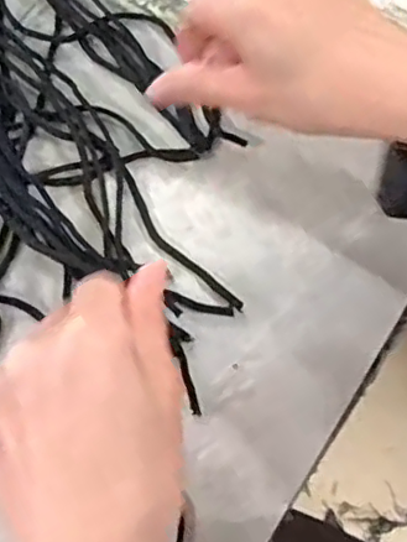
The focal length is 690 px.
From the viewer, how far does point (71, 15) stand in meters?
0.38

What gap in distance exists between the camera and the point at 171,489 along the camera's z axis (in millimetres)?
240

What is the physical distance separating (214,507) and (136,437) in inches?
4.35

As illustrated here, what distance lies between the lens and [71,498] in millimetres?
228

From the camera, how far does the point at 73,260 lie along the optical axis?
0.34 meters

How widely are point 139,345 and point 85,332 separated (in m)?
0.03

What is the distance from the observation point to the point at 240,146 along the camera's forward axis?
0.37m

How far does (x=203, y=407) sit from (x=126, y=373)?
0.10 meters

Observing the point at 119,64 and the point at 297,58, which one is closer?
the point at 297,58

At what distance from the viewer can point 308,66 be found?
0.28 m

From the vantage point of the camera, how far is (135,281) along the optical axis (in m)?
0.29

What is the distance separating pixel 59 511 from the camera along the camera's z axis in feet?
0.75

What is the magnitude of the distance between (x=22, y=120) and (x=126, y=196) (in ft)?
0.24

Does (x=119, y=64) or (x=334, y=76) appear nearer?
(x=334, y=76)

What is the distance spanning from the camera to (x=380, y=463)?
39.71 inches

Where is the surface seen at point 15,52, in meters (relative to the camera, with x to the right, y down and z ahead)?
(-0.107, -0.124, 0.376)

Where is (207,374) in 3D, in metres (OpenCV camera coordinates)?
(0.001, 0.050, 0.344)

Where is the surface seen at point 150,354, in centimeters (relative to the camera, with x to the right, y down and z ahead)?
(-2.1, 3.1, 26.6)

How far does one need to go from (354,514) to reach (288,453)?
722mm

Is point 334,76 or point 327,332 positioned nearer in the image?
point 334,76

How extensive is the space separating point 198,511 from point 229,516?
0.01m
